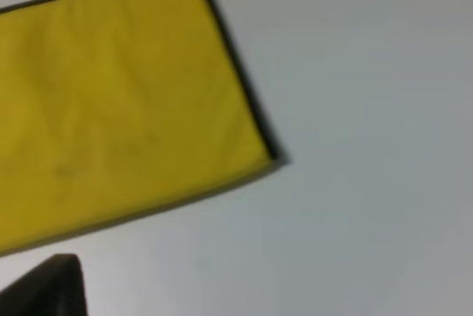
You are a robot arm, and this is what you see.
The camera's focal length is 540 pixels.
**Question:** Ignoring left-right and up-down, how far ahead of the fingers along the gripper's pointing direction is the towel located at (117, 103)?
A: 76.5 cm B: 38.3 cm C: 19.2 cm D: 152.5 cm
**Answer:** B

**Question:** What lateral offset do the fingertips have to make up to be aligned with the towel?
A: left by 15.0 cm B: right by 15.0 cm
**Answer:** A

